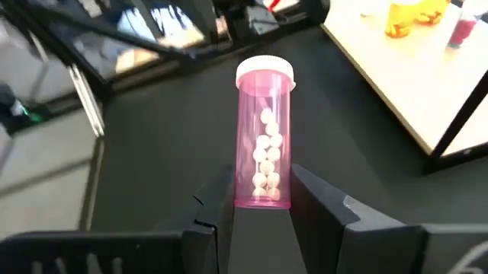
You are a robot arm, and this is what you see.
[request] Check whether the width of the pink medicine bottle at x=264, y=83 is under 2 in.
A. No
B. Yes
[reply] B.
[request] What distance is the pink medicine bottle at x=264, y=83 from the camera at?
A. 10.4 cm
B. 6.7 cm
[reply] A.
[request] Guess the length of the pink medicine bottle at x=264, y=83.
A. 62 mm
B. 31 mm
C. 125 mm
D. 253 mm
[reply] A.
